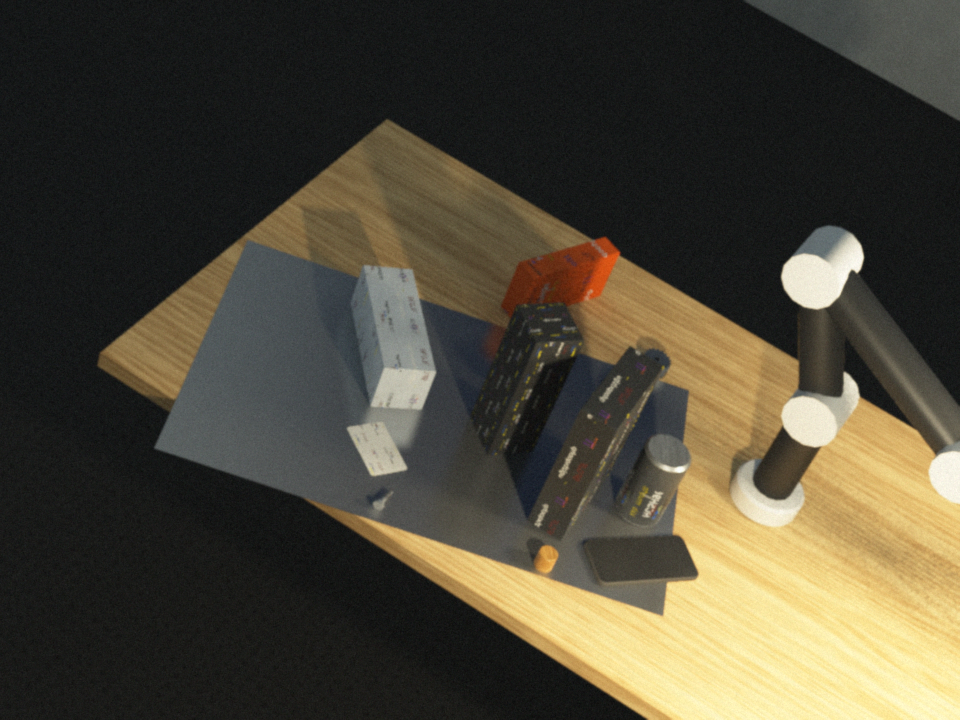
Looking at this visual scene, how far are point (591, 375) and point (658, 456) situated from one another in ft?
0.948

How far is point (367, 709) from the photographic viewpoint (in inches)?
109.71

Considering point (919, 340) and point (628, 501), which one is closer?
point (628, 501)

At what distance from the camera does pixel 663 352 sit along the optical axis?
8.431ft

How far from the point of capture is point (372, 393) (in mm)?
2305

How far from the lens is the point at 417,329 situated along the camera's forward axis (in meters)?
2.332

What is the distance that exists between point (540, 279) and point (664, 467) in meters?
0.393

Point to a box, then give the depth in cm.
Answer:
(392,338), 230.5 cm

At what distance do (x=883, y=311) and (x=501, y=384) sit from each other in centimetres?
50.2

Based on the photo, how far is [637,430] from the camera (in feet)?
7.976

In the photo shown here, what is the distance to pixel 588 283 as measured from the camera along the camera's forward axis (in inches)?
101.13

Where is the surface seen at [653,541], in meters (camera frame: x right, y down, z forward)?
(0.232, 0.243, 2.275)

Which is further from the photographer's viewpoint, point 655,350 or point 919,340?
point 919,340

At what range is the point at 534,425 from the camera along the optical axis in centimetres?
229.5

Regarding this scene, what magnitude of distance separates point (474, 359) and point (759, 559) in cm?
48.9

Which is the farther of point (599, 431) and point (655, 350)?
point (655, 350)

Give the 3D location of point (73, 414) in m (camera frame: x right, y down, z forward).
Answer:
(-0.728, 0.098, 3.047)

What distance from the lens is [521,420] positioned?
2276 millimetres
